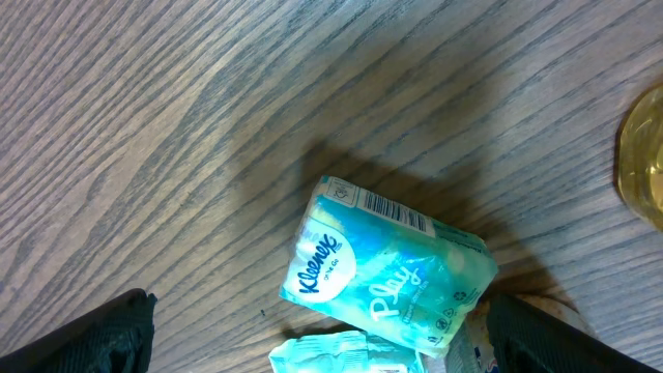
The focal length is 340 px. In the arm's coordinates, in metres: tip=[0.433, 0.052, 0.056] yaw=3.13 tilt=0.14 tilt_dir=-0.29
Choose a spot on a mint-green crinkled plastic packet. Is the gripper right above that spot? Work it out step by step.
Mint-green crinkled plastic packet: pixel (390, 270)
Going straight down, the gripper lands at: (340, 243)
Gap right in the picture ~ 0.019 m
Gap up in the picture ~ -0.010 m
Picture right, in the arm's axes = (cos(yaw), sin(yaw)) = (cos(3.13), sin(3.13)) = (-1.000, 0.012)
Picture up, in the arm's axes = (-sin(yaw), cos(yaw)) = (-0.012, -1.000)
Move = gap right * picture right + gap up * picture up = 0.019 * (-1.000, 0.012) + (-0.010) * (-0.012, -1.000) = (-0.019, 0.010) m
New position = tip + move = (0.433, 0.052) + (-0.019, 0.010) = (0.414, 0.062) m
Distance to move = sqrt((-0.019)**2 + 0.010**2) = 0.021 m
Lined up (within 0.02 m)? 0.021 >= 0.02, so no
